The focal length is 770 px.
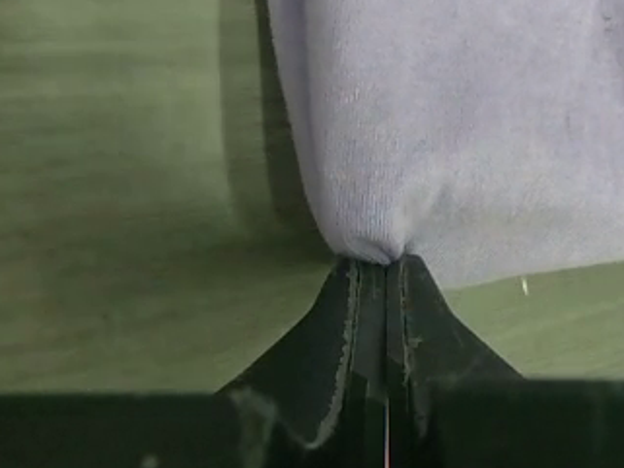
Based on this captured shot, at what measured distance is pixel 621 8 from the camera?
0.158m

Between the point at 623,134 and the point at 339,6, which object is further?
the point at 623,134

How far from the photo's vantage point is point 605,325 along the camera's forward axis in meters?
0.198

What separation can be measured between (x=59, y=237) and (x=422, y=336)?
6.7 centimetres

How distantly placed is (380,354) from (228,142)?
62mm

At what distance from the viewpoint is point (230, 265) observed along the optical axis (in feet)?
0.481

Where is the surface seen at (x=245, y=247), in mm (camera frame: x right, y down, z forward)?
(-12, 2, 147)

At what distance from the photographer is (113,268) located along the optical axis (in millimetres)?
137

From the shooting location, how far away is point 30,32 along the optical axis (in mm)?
123

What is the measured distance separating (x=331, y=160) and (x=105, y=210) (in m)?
0.039

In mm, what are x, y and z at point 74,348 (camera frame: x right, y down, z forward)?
(-40, 19, 138)

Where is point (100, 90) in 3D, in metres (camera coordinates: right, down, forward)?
(-0.035, -0.024, 0.129)

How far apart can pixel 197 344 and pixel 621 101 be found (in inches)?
4.08

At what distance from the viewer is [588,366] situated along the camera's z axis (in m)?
0.198

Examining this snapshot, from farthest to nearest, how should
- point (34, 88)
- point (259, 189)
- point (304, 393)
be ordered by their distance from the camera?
point (259, 189) > point (34, 88) > point (304, 393)

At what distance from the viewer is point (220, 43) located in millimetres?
136

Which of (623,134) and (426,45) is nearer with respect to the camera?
(426,45)

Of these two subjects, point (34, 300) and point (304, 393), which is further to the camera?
point (34, 300)

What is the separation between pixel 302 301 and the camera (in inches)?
6.12

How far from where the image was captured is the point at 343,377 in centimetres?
8.4

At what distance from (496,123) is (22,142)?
8.6 cm

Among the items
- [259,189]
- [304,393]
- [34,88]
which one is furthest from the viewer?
[259,189]

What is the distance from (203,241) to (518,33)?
7.4cm
